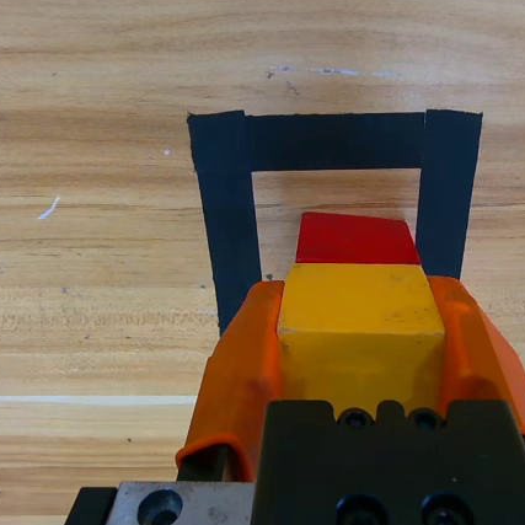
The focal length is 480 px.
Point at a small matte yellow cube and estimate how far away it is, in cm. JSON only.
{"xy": [362, 331], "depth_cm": 11.4}
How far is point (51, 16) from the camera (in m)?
0.152
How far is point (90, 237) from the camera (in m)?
0.189
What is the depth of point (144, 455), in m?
0.249
